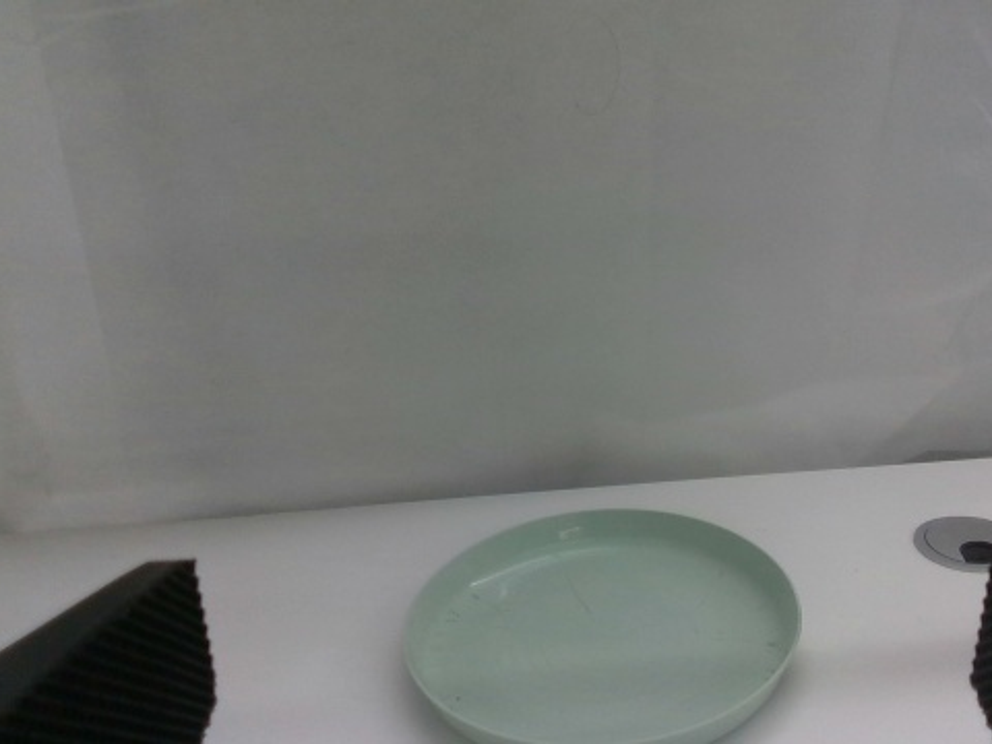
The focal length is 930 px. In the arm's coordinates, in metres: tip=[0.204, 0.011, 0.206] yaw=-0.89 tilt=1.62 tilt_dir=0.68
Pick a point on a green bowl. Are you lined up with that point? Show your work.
Green bowl: pixel (604, 618)
Where the gripper would land, going straight down: below the picture
Gap right in the picture: about 0.001 m
Gap up in the picture: about 0.300 m
Picture right, in the arm's axes = (cos(yaw), sin(yaw)) = (cos(-0.89), sin(-0.89)) = (0.629, -0.777)
Picture up, in the arm's axes = (-sin(yaw), cos(yaw)) = (0.777, 0.629)
Move = gap right * picture right + gap up * picture up = 0.001 * (0.629, -0.777) + 0.300 * (0.777, 0.629) = (0.234, 0.188) m
Goal = tip + move = (0.204, 0.011) + (0.234, 0.188) = (0.438, 0.199) m
Distance to move = sqrt(0.234^2 + 0.188^2) = 0.300 m
Lined up (within 0.02 m)? 0.300 >= 0.02, so no
